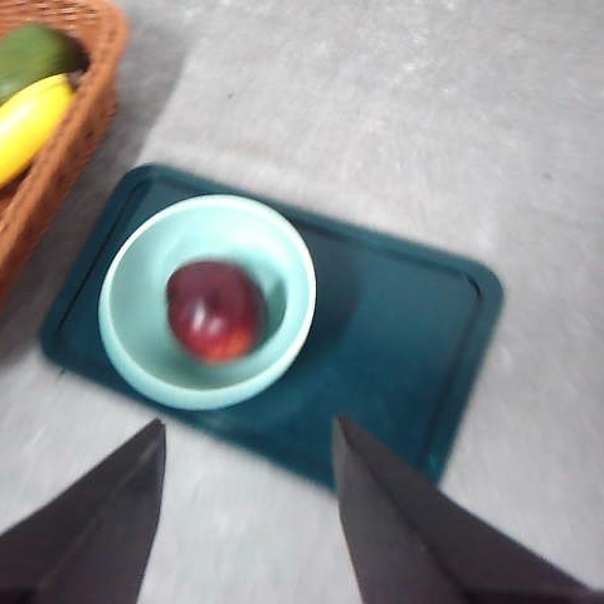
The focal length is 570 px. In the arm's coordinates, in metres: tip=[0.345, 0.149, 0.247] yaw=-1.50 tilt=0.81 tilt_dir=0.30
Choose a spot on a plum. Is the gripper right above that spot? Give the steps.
Plum: pixel (214, 311)
Where the gripper would land: (334, 506)
Offset right in the picture: about -0.053 m
Offset up in the picture: about 0.095 m
Picture right, in the arm's axes = (cos(yaw), sin(yaw)) = (cos(-1.50), sin(-1.50)) = (0.071, -0.997)
Picture up, in the arm's axes = (-sin(yaw), cos(yaw)) = (0.997, 0.071)
Move = offset right * picture right + offset up * picture up = -0.053 * (0.071, -0.997) + 0.095 * (0.997, 0.071) = (0.091, 0.060) m
Goal = tip + move = (0.345, 0.149) + (0.091, 0.060) = (0.436, 0.209) m
Length of the move = sqrt(0.091^2 + 0.060^2) = 0.109 m
Lined up (within 0.02 m)? 0.109 >= 0.02, so no
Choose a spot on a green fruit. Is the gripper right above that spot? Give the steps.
Green fruit: pixel (24, 61)
Where the gripper would land: (334, 506)
Offset right in the picture: about -0.180 m
Offset up in the picture: about 0.273 m
Picture right, in the arm's axes = (cos(yaw), sin(yaw)) = (cos(-1.50), sin(-1.50)) = (0.071, -0.997)
Picture up, in the arm's axes = (-sin(yaw), cos(yaw)) = (0.997, 0.071)
Move = offset right * picture right + offset up * picture up = -0.180 * (0.071, -0.997) + 0.273 * (0.997, 0.071) = (0.259, 0.199) m
Goal = tip + move = (0.345, 0.149) + (0.259, 0.199) = (0.604, 0.348) m
Length of the move = sqrt(0.259^2 + 0.199^2) = 0.327 m
Lined up (within 0.02 m)? 0.327 >= 0.02, so no
